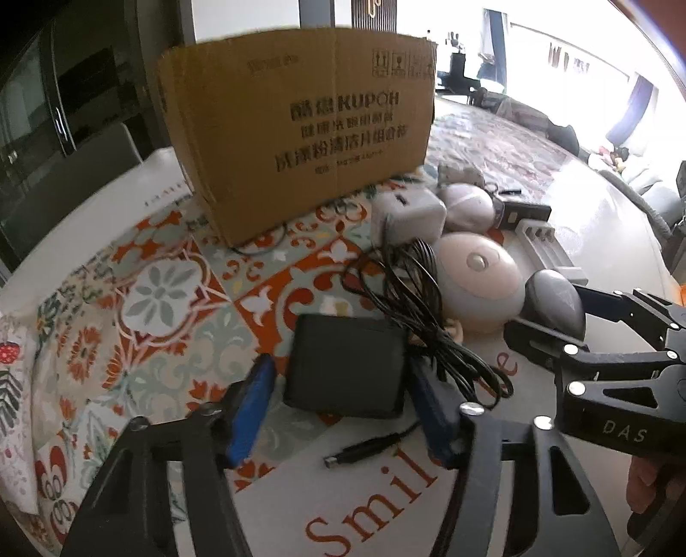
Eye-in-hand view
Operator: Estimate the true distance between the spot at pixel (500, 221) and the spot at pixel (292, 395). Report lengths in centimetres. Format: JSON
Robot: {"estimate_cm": 21.3}
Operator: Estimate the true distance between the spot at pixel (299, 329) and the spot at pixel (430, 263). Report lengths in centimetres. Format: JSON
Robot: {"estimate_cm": 7.8}
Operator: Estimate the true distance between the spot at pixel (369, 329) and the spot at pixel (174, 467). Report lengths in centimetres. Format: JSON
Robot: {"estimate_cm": 12.9}
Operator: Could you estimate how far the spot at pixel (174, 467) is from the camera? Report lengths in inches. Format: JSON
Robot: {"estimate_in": 3.8}
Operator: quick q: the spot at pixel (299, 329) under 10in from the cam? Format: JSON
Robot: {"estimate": true}
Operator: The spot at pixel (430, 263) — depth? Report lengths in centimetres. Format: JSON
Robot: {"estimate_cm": 13.9}
